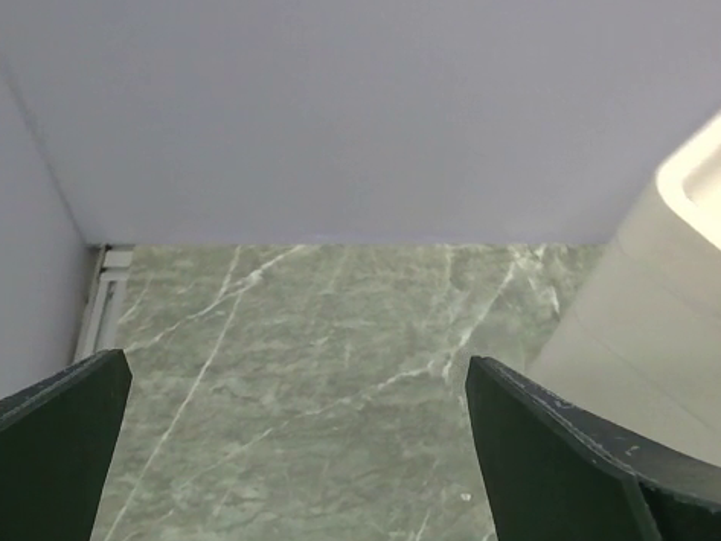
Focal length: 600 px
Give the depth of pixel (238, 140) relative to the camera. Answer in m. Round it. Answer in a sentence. Pixel (238, 140) is at a depth of 0.55 m.
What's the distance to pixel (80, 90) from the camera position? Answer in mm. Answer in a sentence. In this image, the depth of pixel (80, 90) is roughly 502 mm.
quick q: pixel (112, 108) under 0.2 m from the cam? no
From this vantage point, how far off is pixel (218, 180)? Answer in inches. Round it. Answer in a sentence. In camera coordinates, pixel (218, 180) has a depth of 23 in.
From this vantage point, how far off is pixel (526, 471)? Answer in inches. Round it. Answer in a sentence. Pixel (526, 471) appears at a camera distance of 4 in.
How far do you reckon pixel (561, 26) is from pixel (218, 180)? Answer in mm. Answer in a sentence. A straight line from pixel (561, 26) to pixel (218, 180) would be 330 mm long.
